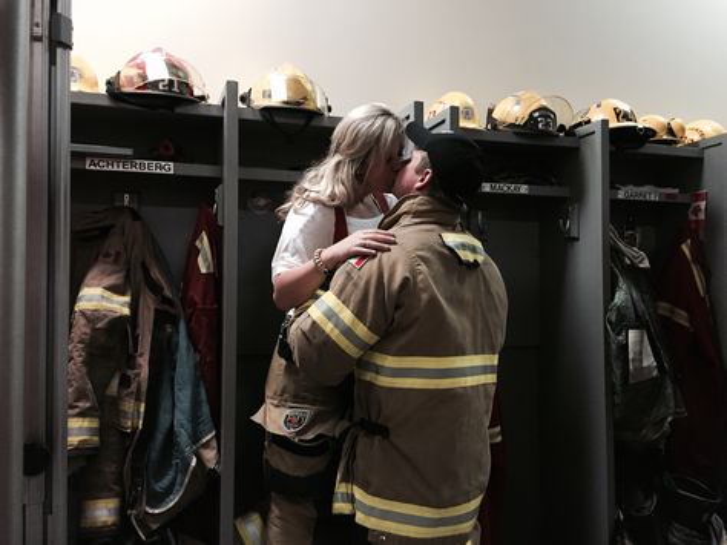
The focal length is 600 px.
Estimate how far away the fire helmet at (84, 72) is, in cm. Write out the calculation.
Edge pixels: (78, 54), (78, 91)
Physical size ≈ 13.9 cm
Size in the image = 91 - 54 = 37 px
Distance = focal length * physical size / size in the image = 600 * 13.9 / 37 = 225.4 cm
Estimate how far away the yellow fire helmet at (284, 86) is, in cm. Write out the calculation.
Edge pixels: (239, 95), (329, 103)
Physical size ≈ 35.1 cm
Size in the image = sqrt((329 - 239)^2 + (103 - 95)^2) = 90 px
Distance = focal length * physical size / size in the image = 600 * 35.1 / 90 = 234.0 cm
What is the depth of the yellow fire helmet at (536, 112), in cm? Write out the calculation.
Edge pixels: (490, 108), (574, 117)
Physical size ≈ 36.6 cm
Size in the image = sqrt((574 - 490)^2 + (117 - 108)^2) = 84 px
Distance = focal length * physical size / size in the image = 600 * 36.6 / 84 = 261.4 cm
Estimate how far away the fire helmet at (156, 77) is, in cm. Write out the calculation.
Edge pixels: (106, 92), (200, 77)
Physical size ≈ 34.7 cm
Size in the image = sqrt((200 - 106)^2 + (92 - 77)^2) = 95 px
Distance = focal length * physical size / size in the image = 600 * 34.7 / 95 = 219.2 cm
